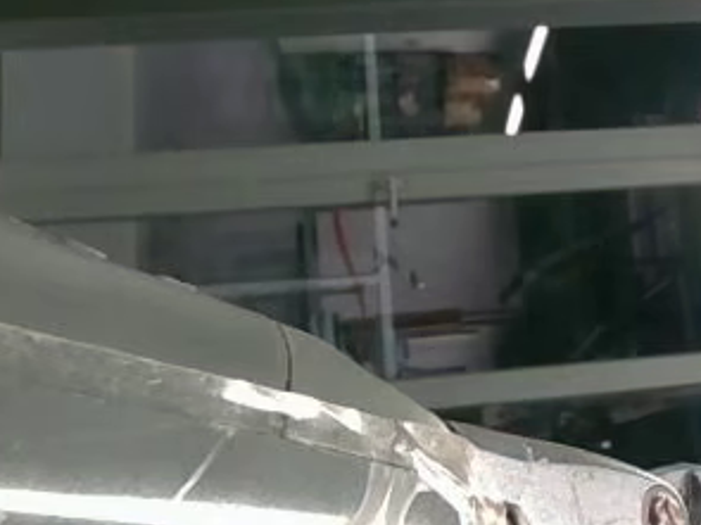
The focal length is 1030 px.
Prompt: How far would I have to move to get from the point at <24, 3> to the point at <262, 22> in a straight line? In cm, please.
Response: 11 centimeters

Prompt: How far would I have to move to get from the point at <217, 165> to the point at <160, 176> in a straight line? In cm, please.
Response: 16 centimeters

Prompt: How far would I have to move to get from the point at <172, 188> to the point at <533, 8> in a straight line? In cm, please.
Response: 258 centimeters

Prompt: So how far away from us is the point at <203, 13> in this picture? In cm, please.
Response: 53 centimeters

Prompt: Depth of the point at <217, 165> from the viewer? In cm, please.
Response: 304 centimeters

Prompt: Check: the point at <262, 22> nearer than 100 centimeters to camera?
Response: Yep

